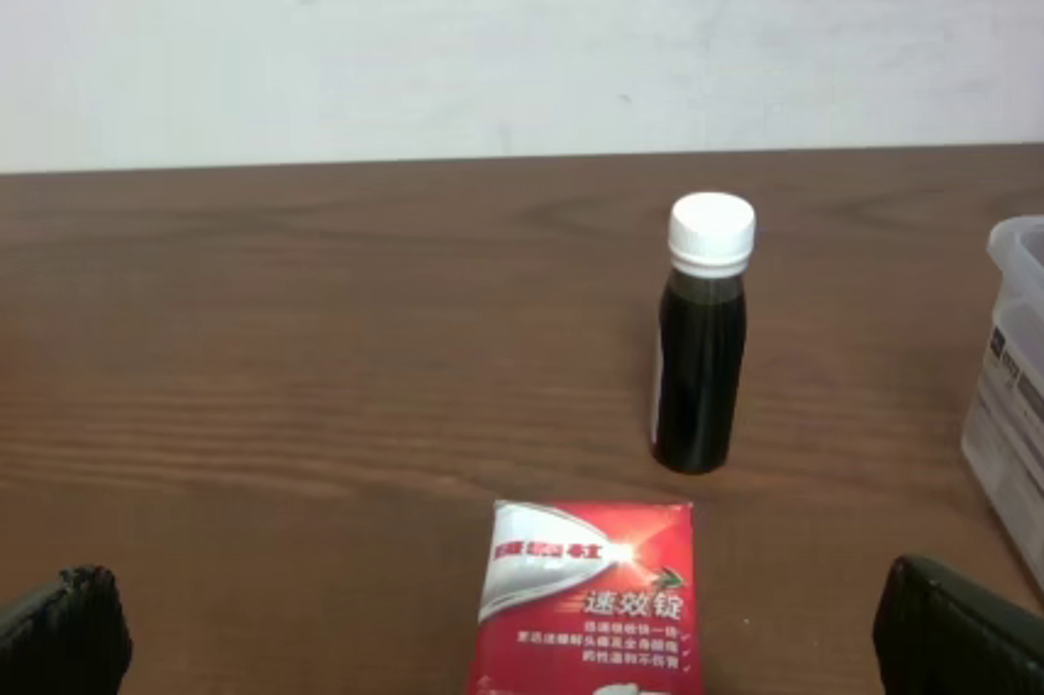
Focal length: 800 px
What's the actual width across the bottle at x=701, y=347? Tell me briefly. Something like 1.2 inches.
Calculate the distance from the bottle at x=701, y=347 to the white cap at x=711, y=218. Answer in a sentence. I get 2.0 inches.
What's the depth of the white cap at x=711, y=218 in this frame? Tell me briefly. Estimated at 10.8 inches.
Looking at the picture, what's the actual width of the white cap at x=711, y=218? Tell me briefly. About 1.1 inches, judging by the image.
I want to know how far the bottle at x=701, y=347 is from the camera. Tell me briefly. 11.7 inches.
